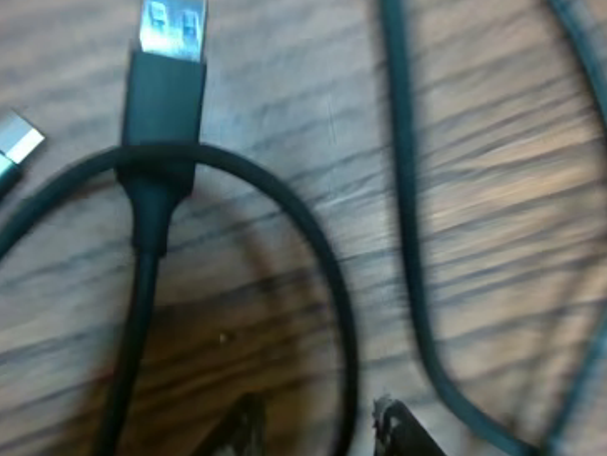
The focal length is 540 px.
the spot at x=527, y=306 z-depth:
11.9 centimeters
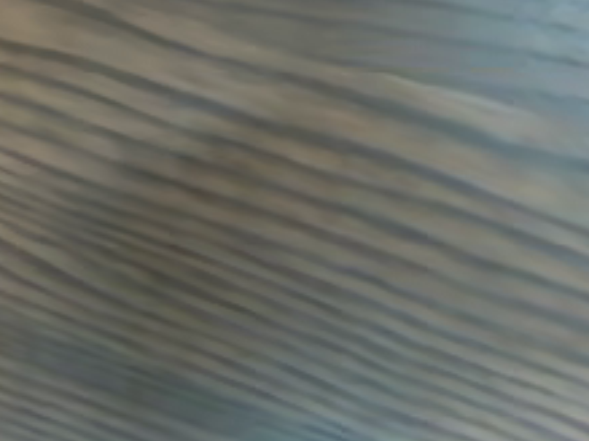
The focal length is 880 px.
the spot at x=324, y=194 z-depth:
17.6 centimeters
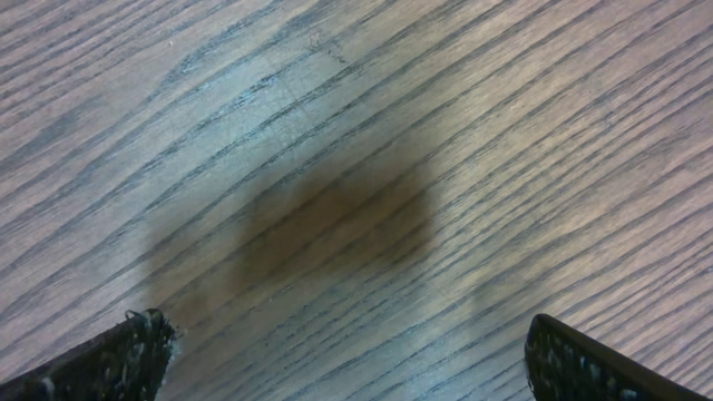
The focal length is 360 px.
the spot at x=392, y=145 z-depth:
13.0 centimeters
